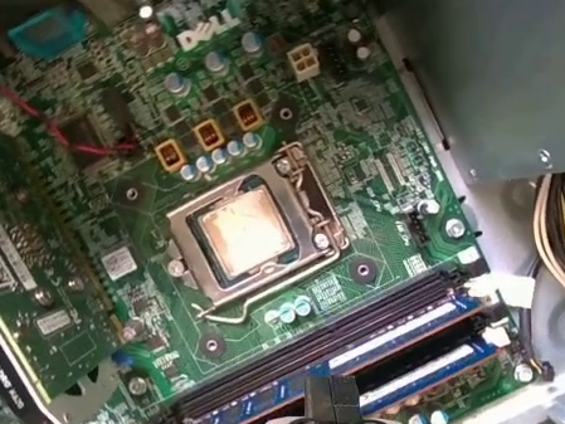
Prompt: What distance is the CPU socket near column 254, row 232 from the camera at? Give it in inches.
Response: 8.4

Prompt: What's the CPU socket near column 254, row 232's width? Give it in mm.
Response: 47

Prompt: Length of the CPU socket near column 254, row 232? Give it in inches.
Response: 2.9

